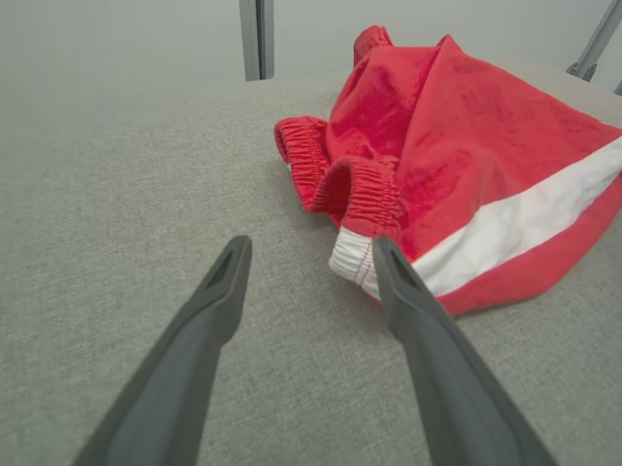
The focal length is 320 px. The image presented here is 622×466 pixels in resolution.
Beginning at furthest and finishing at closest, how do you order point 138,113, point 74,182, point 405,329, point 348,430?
point 138,113 → point 74,182 → point 348,430 → point 405,329

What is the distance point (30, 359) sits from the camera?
0.446 feet

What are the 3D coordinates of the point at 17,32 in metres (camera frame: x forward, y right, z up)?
(0.452, -0.443, 0.302)

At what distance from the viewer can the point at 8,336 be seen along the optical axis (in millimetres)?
141

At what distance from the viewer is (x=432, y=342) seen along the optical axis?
66mm

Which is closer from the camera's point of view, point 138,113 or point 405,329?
point 405,329

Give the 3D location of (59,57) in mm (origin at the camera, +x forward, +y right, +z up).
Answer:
(495, -406, 283)

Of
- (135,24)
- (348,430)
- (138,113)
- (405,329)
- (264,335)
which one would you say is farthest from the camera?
(135,24)

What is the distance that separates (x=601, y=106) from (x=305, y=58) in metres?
0.516

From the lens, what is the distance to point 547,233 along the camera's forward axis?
186 mm

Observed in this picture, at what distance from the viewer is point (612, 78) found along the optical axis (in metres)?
0.895

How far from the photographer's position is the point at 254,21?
56.8cm

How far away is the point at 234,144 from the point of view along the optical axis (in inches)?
9.78

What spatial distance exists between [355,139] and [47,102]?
61.1 cm

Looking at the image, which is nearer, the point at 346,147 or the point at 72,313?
the point at 72,313

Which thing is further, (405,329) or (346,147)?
(346,147)

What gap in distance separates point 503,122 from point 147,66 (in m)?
0.587

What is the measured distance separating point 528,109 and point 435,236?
0.526ft

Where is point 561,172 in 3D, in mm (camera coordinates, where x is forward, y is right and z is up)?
(207, 172, 42)

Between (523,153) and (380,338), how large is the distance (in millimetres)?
165

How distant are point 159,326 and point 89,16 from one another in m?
0.571

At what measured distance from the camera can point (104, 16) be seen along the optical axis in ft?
1.574

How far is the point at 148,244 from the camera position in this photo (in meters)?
0.178
